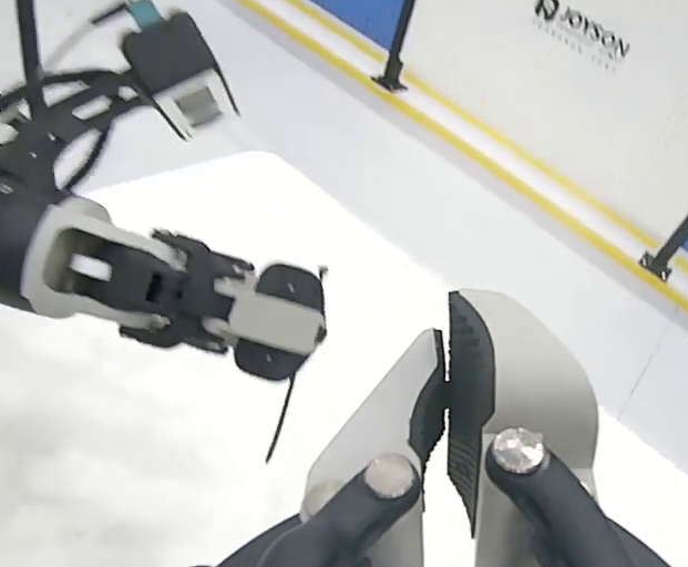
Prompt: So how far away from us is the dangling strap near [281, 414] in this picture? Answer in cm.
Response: Depth: 43.2 centimeters.

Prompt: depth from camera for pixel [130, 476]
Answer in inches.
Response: Somewhere near 15.1 inches.

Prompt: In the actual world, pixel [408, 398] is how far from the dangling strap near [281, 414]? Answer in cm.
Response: Somewhere around 34.5 centimeters.

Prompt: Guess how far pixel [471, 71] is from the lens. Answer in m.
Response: It's 1.875 meters away.

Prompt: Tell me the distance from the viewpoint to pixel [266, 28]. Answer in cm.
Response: Looks like 221.8 centimeters.

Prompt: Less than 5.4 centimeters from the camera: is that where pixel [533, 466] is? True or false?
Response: false

